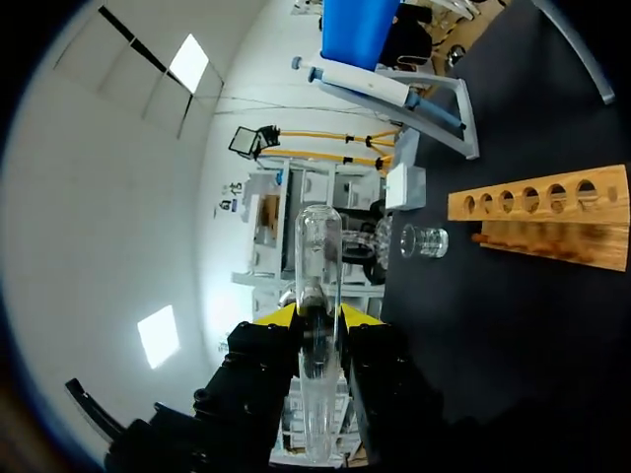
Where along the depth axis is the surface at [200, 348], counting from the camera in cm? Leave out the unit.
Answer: 240
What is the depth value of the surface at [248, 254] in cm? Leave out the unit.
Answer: 189
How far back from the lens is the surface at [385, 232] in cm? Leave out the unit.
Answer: 151
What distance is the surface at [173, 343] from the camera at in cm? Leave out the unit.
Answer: 173
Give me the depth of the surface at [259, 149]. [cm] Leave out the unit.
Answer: 169
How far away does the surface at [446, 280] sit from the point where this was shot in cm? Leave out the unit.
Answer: 34
